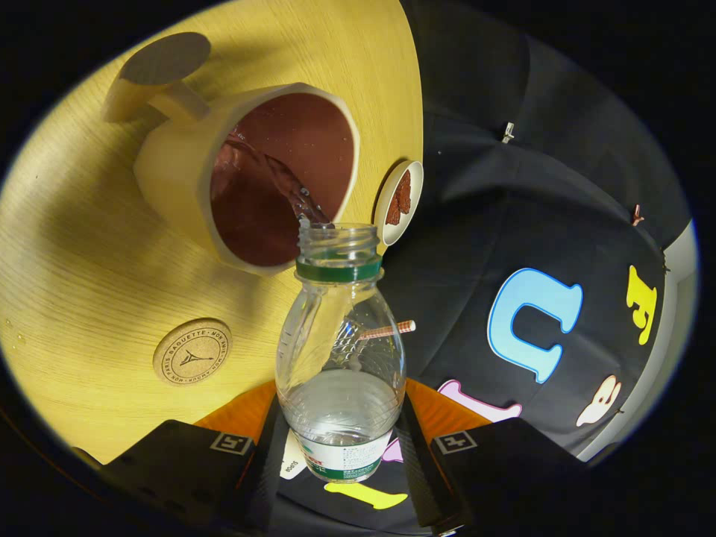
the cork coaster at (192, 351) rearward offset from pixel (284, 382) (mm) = 95
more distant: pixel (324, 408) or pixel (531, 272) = pixel (531, 272)
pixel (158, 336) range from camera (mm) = 142
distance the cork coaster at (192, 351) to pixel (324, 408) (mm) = 182
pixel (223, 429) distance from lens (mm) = 68
